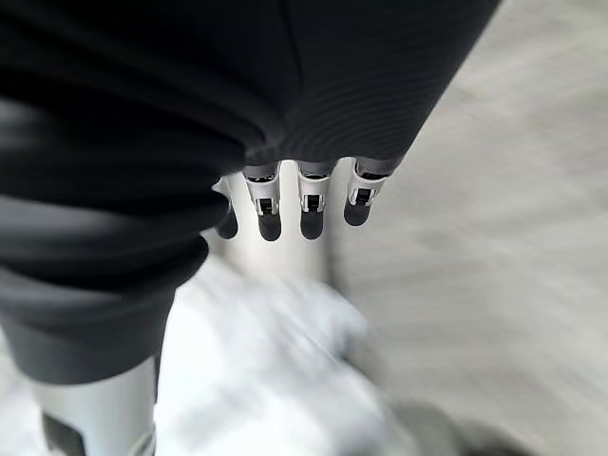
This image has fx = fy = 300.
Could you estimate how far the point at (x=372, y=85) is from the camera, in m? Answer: about 0.063m
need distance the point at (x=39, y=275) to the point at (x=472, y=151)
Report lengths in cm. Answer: about 74.8cm
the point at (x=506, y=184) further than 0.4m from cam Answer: yep
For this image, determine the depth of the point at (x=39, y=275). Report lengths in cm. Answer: about 4.9cm
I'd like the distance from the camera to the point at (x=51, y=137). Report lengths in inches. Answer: about 1.7in
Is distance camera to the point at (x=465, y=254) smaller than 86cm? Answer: yep
